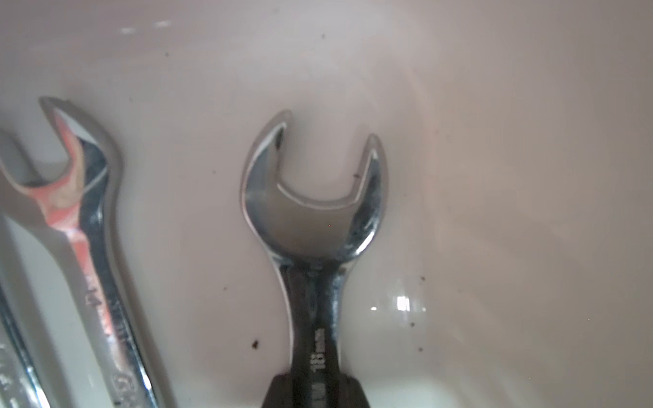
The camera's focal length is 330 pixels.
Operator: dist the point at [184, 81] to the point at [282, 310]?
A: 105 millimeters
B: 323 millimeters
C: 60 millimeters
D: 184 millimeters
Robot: C
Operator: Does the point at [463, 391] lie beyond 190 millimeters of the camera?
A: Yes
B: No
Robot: B
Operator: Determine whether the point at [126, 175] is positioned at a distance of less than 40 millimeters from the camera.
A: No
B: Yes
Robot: A
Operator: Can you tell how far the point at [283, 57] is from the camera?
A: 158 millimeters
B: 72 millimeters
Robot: B
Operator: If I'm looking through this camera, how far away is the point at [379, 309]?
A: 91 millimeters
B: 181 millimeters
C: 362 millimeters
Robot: A
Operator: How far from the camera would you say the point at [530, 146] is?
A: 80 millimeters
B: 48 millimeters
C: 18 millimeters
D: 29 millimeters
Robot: A
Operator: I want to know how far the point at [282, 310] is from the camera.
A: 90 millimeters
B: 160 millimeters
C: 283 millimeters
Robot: A
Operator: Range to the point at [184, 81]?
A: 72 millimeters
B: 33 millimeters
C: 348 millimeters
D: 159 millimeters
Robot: A
